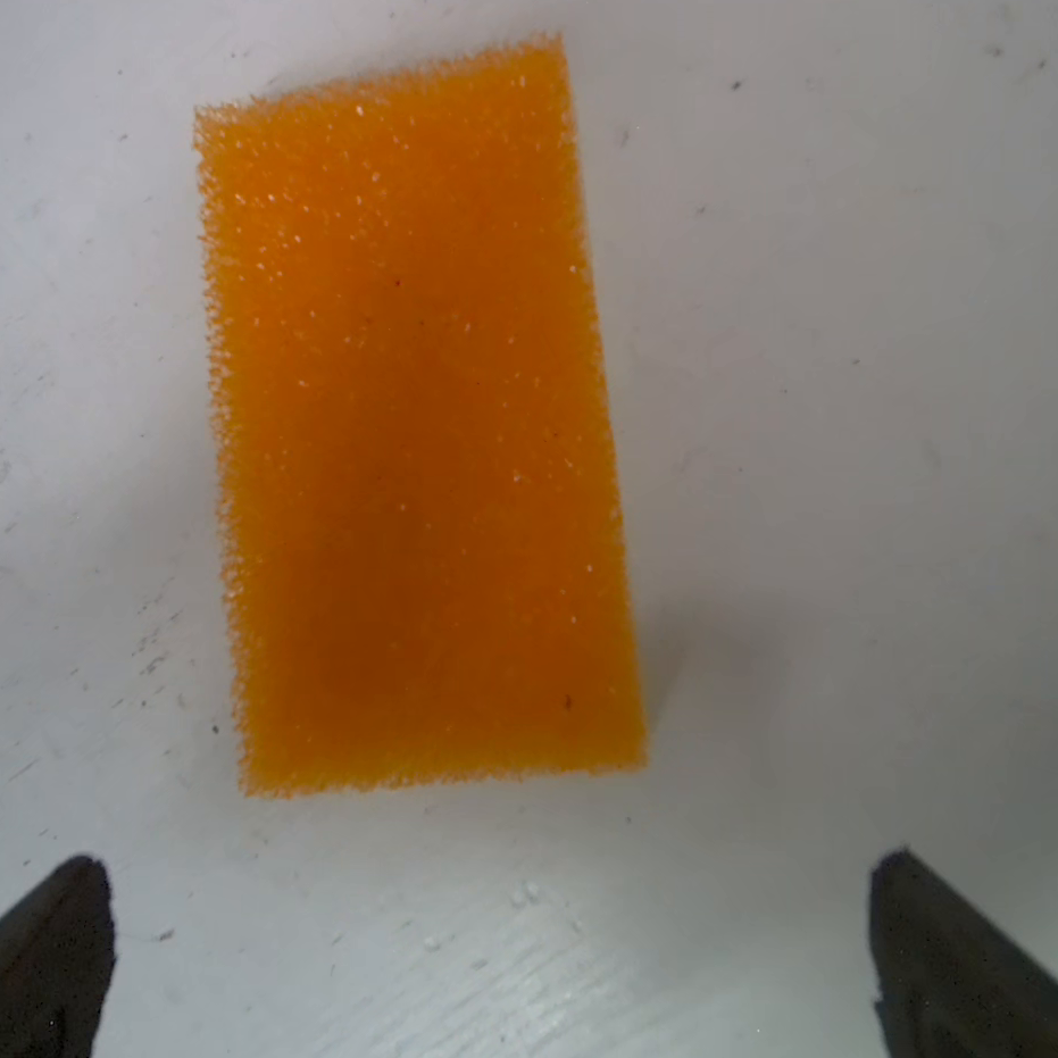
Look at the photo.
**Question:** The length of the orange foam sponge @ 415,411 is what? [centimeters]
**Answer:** I make the orange foam sponge @ 415,411 about 11.3 centimeters.

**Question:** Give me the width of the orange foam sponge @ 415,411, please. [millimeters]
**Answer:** I'd estimate 68 millimeters.

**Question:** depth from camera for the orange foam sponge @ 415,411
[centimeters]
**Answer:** It's roughly 13.0 centimeters from the lens.

